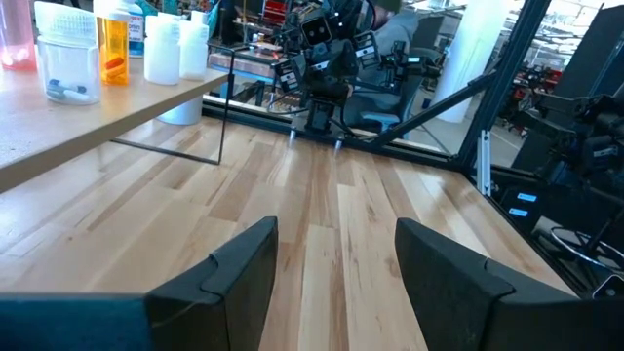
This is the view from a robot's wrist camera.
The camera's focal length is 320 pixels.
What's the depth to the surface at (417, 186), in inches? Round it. 25 in.
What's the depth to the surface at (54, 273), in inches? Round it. 11 in.
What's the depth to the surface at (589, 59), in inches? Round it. 91 in.
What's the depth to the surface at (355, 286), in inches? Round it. 13 in.
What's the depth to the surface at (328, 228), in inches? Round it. 17 in.
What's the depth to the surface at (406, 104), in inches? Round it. 27 in.
